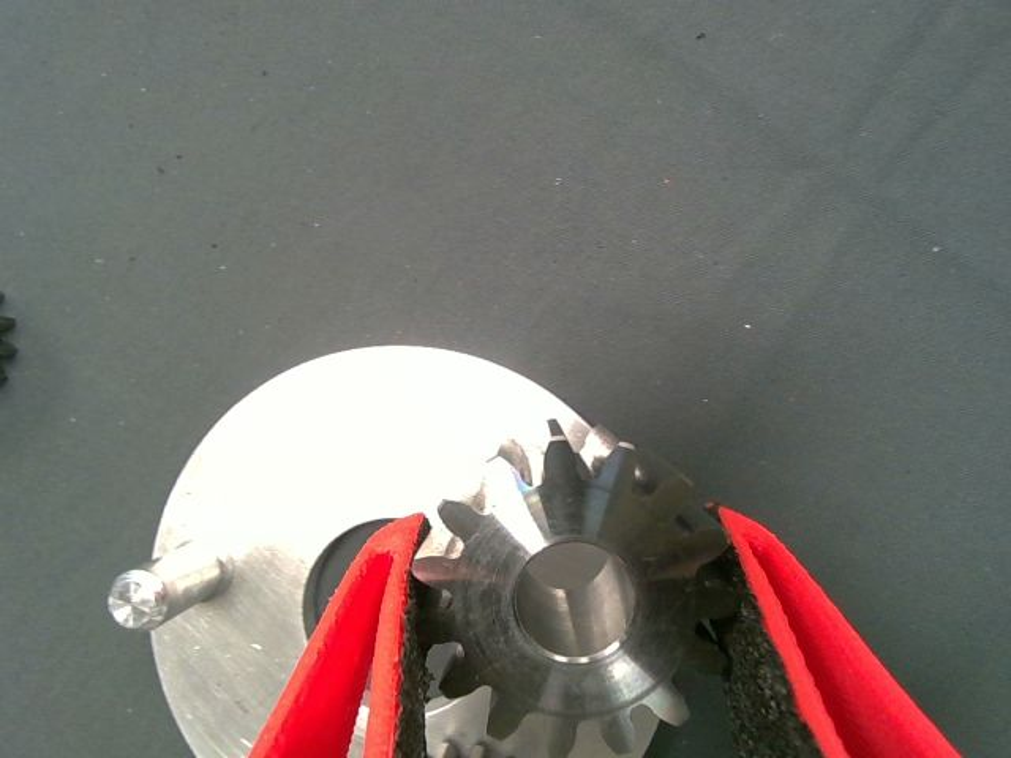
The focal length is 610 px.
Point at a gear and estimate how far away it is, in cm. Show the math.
Location: (577, 596)
Edge pixels: (536, 712), (618, 444)
Size in the image = √((618 - 536)² + (712 - 444)²) = 280 px
Physical size ≈ 3.5 cm
Distance = focal length · physical size / size in the image = 610 · 3.5 / 280 = 7.6 cm
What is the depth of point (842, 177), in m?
0.146
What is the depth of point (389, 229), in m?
0.157
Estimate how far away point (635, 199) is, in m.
0.151
